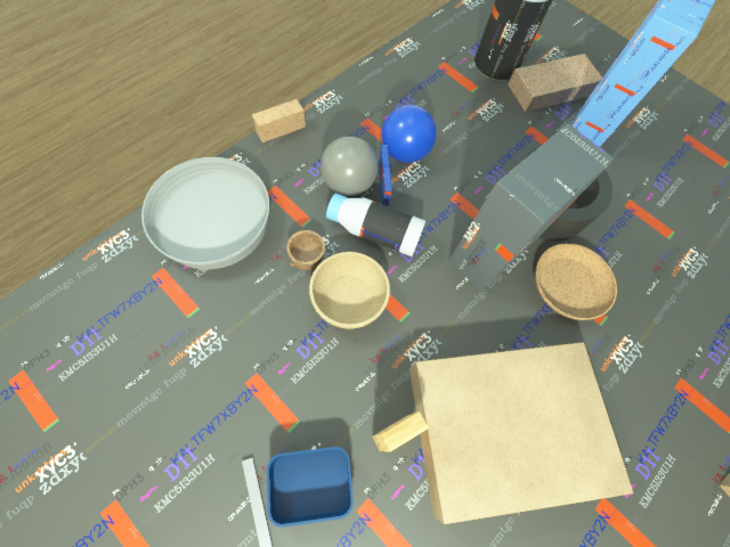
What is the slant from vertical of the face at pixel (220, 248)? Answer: About 90 degrees
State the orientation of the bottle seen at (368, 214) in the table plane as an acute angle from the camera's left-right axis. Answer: About 22 degrees
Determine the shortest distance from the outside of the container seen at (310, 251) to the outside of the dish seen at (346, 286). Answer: About 9 millimeters
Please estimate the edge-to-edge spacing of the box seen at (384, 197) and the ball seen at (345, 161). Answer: About 5 millimeters
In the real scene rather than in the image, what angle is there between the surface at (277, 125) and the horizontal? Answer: About 89 degrees
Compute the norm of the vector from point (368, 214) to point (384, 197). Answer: About 44 millimeters
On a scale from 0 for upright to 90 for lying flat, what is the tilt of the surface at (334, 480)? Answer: About 90 degrees
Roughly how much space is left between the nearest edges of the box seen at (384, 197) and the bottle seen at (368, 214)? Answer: About 12 millimeters
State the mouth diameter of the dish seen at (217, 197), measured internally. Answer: About 132 millimeters
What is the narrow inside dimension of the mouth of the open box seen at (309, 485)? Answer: About 52 millimeters
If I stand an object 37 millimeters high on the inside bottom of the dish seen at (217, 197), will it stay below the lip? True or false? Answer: False
